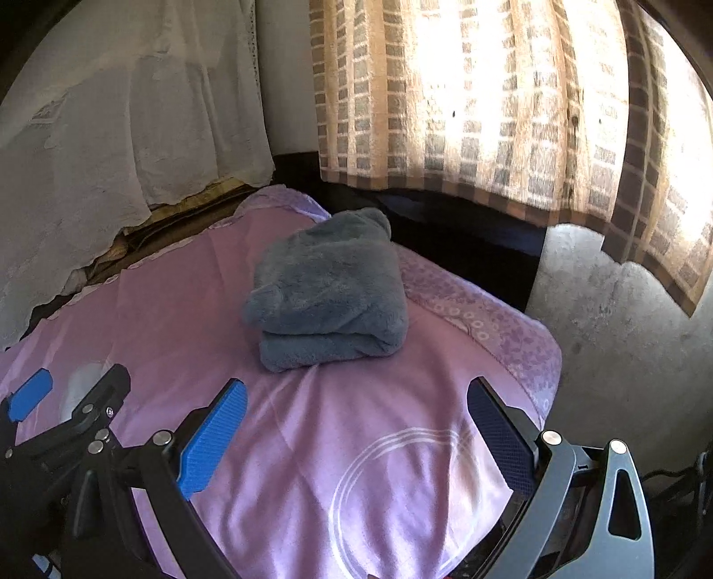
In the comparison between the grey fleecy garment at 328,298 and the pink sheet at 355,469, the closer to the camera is the pink sheet.
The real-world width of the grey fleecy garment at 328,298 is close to 7.0 inches.
